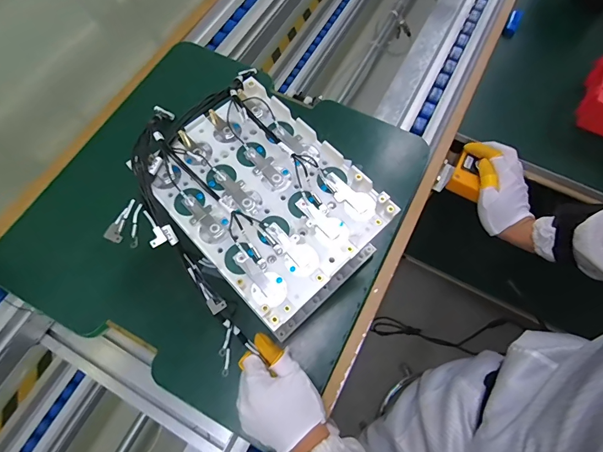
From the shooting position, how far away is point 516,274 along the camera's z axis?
112.9cm

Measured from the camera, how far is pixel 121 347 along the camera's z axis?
617 mm

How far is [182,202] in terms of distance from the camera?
0.40 m

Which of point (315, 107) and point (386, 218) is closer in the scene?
point (386, 218)

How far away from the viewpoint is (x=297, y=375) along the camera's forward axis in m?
0.41

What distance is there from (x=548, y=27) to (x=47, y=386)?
1603 millimetres

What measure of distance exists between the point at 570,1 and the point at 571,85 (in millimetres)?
262

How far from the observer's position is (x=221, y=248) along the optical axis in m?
0.38

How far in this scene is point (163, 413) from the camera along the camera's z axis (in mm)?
583

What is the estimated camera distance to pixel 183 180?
40.7 centimetres

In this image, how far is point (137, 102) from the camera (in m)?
0.61

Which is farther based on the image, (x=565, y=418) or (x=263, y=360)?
(x=263, y=360)

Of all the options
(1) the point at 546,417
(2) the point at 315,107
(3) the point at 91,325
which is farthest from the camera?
(2) the point at 315,107

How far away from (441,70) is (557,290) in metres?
0.77

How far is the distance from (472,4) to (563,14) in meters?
0.24

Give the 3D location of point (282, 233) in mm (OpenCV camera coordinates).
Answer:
(-19, 8, 379)

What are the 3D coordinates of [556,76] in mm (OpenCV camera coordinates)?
(515, -303, 737)

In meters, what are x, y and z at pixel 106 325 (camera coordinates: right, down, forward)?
(-0.262, 0.133, 0.504)

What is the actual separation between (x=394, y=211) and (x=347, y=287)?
17.1 centimetres

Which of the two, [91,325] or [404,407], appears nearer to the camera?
[91,325]

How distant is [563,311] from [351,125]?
0.93 m

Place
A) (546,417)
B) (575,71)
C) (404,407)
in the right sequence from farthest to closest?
(575,71)
(404,407)
(546,417)

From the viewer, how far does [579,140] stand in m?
0.69
